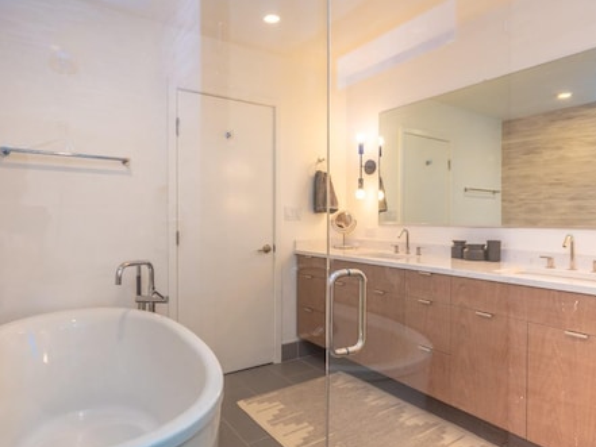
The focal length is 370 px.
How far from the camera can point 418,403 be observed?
2.18 meters

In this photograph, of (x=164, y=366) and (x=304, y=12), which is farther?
(x=304, y=12)

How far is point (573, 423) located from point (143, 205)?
2574 mm

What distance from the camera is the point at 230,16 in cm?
251

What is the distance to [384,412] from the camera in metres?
2.16

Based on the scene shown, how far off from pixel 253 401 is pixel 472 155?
221 cm

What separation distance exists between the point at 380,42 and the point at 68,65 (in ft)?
6.95

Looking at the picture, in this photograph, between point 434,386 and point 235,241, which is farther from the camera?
point 235,241

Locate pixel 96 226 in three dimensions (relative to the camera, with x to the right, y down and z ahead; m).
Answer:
(-1.26, 0.02, 2.30)

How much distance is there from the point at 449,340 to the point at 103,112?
8.14 feet

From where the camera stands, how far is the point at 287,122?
9.88 ft

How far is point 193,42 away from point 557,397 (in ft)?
9.77

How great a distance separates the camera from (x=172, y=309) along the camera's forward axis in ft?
8.35

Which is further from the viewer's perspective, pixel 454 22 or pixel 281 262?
pixel 281 262

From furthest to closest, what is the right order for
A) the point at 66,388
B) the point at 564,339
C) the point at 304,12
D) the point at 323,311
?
the point at 323,311 > the point at 304,12 > the point at 66,388 > the point at 564,339

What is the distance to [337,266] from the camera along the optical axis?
276 centimetres

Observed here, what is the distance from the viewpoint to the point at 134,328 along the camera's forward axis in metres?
2.07

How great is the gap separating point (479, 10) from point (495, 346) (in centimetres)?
203

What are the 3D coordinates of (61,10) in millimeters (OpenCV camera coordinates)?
(-1396, -1260, 2191)

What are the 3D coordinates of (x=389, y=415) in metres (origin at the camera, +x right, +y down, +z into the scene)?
(0.54, 1.13, 2.13)

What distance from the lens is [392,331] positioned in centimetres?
238

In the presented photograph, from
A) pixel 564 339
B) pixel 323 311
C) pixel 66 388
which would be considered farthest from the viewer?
pixel 323 311

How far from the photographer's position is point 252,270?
2.89m
